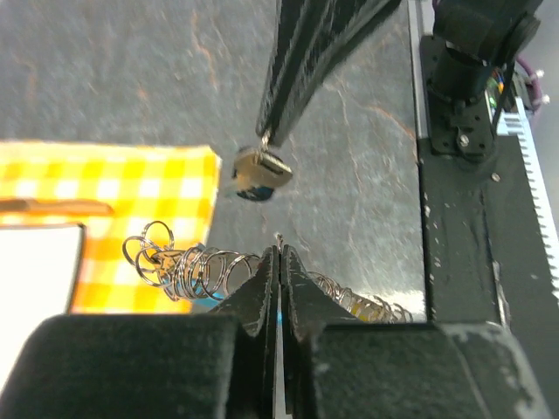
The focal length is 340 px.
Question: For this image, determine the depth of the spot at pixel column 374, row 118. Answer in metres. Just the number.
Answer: 0.427

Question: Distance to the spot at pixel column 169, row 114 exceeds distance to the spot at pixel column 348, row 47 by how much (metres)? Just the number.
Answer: 0.309

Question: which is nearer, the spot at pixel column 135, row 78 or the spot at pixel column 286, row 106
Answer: spot at pixel column 286, row 106

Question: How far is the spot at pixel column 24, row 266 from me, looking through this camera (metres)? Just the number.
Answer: 0.352

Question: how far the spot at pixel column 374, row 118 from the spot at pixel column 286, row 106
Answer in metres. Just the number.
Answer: 0.335

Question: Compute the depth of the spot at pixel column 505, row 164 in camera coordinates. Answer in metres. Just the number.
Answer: 0.380

